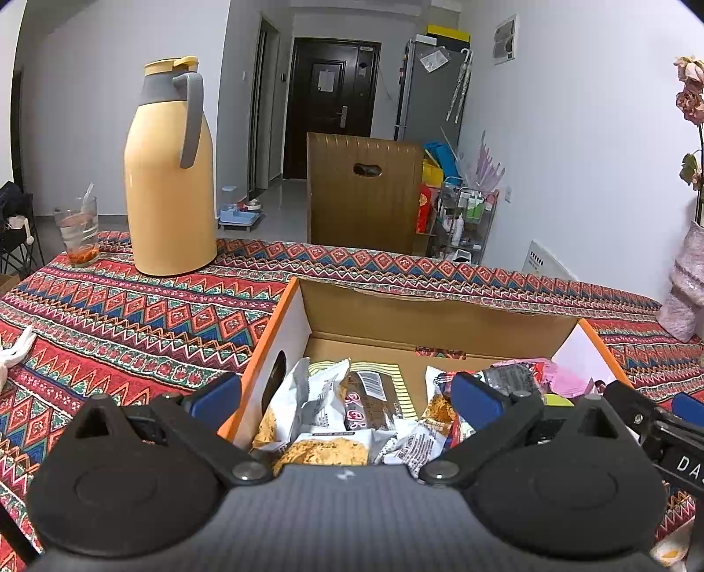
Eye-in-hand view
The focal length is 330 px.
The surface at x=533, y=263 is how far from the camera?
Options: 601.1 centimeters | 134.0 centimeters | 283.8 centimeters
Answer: 134.0 centimeters
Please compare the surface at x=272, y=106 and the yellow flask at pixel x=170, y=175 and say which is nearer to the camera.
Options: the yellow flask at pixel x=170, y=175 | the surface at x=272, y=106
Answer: the yellow flask at pixel x=170, y=175
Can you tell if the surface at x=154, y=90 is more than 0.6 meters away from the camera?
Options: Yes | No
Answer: No
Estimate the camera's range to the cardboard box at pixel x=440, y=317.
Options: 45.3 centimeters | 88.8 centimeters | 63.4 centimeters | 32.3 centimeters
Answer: 32.3 centimeters
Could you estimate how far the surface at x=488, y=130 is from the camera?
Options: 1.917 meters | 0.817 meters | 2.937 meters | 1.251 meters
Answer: 1.917 meters
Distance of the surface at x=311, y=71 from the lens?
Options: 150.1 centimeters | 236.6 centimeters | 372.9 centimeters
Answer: 372.9 centimeters
